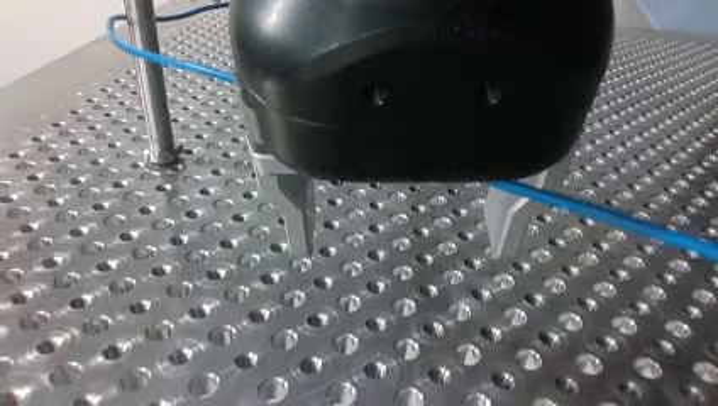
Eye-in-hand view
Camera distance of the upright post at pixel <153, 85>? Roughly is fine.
24 centimetres
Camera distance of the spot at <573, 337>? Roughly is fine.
18 centimetres
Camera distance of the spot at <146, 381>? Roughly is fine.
15 centimetres
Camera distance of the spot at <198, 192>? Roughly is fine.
24 centimetres
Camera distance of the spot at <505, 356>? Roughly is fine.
17 centimetres
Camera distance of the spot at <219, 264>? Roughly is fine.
20 centimetres
